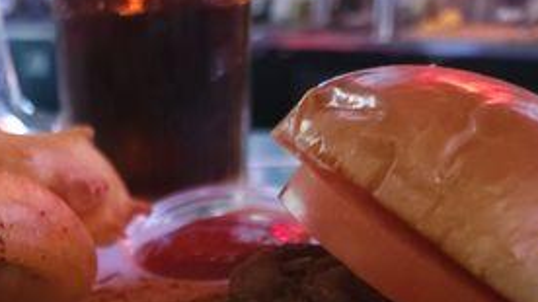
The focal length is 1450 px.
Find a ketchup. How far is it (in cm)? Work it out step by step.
Position in the image: (217, 244)
Edges: (141, 264), (297, 223)
Size in pixels = √((297 - 141)² + (264 - 223)²) = 161 px
Real size ≈ 4.8 cm
Distance from the camera = focal length × real size / size in pixels = 1450 × 4.8 / 161 = 43.2 cm
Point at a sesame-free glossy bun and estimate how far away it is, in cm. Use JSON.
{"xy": [461, 176], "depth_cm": 30.2}
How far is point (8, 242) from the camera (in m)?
0.34
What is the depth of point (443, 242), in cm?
30.1
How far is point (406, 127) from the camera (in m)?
0.31
